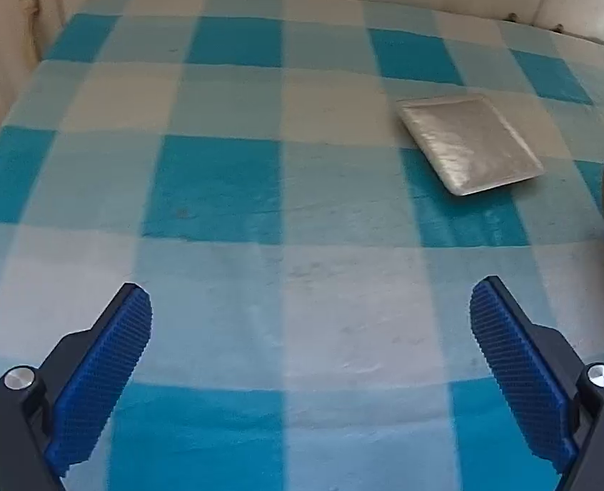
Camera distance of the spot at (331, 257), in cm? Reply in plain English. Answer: The spot at (331, 257) is at a depth of 16.8 cm.
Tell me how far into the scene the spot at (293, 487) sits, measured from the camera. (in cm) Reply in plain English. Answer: In this image, the depth of the spot at (293, 487) is roughly 12.2 cm.
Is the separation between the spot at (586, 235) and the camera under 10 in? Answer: yes
